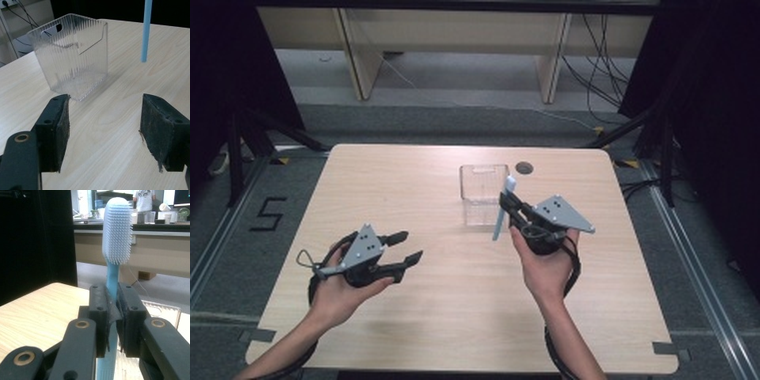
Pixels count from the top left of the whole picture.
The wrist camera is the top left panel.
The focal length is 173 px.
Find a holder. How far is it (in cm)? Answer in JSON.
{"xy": [72, 54], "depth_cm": 24.7}
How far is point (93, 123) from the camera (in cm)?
26.6
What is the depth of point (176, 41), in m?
0.445
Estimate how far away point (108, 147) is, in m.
0.230
